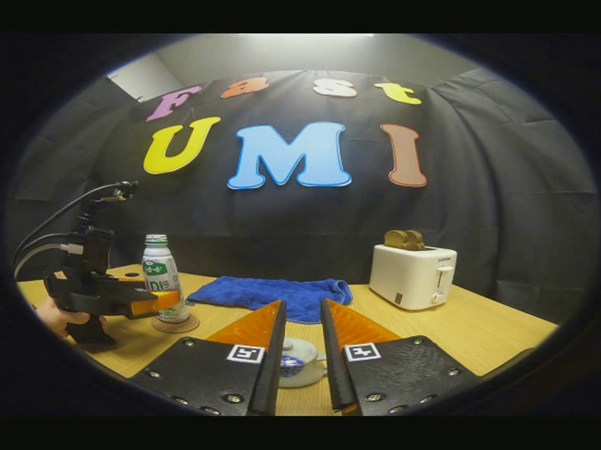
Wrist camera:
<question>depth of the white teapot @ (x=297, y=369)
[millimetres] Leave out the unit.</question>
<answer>142</answer>
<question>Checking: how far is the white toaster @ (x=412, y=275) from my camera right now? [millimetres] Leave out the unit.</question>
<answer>340</answer>
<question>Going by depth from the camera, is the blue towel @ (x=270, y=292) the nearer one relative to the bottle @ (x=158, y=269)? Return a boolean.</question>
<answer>False</answer>
